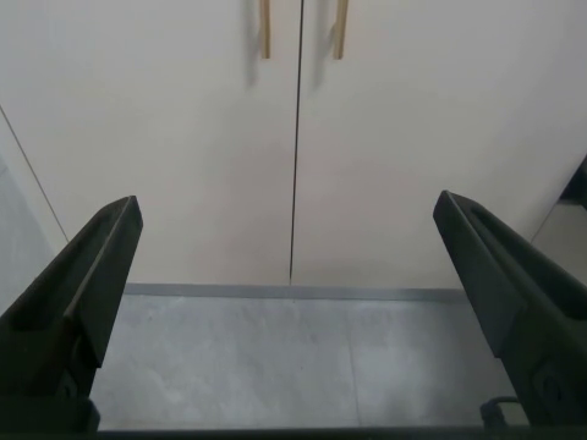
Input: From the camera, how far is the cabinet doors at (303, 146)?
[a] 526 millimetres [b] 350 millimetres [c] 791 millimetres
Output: [a]
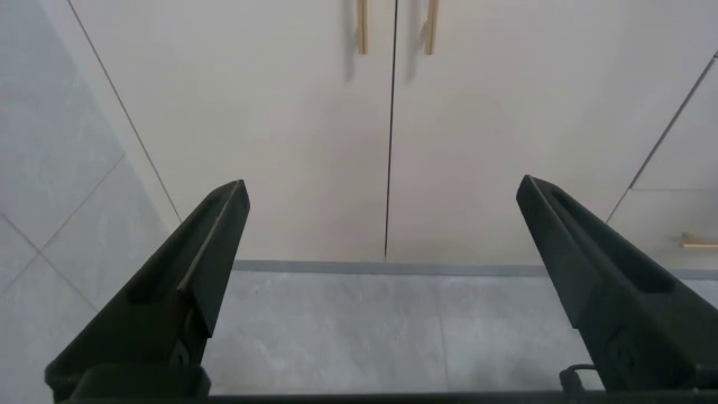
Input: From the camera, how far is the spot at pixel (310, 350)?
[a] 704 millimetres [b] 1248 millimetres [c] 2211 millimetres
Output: [a]
